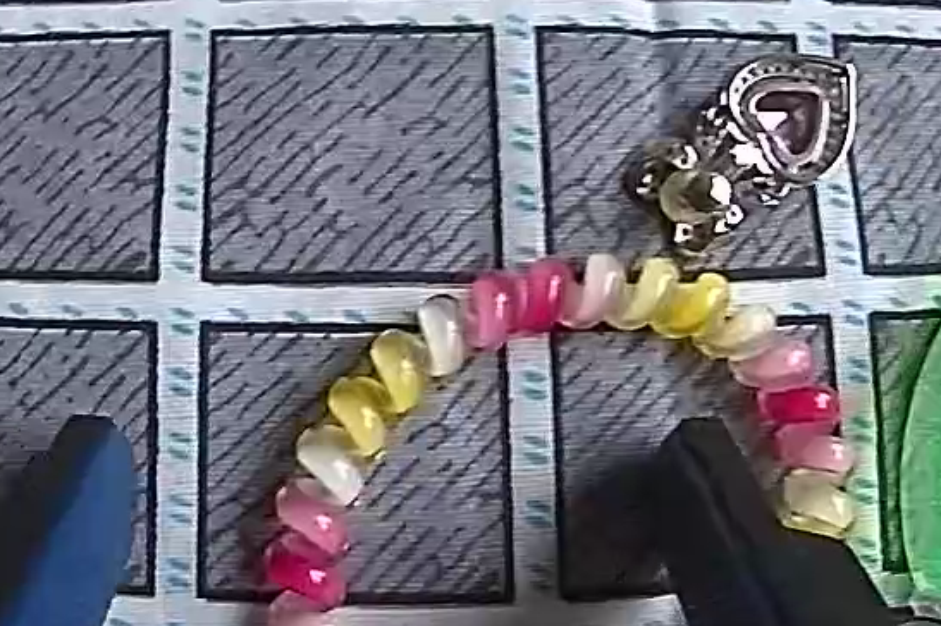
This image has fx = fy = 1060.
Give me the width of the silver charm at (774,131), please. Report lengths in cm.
1.6 cm.
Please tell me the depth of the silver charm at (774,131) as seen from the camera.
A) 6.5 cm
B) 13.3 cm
B)
